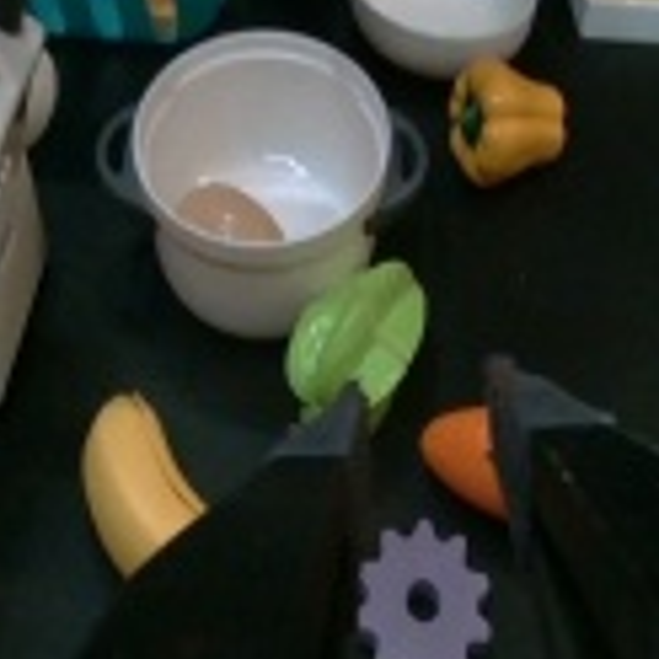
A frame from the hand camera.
quick q: point x=640, y=393 farther from cam than the purple gear located at x=420, y=613? Write not visible for anything that's not in the picture. Answer: Yes
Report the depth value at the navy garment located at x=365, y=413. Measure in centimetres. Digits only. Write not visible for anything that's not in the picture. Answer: not visible
At which pixel can you see the banana, and how far away, in centimetres? Write not visible for anything that's not in the picture. Answer: x=141, y=484, 31.7 cm
How far back from the lens is point x=297, y=291? Measure in centimetres. Digits only. Answer: 36.8
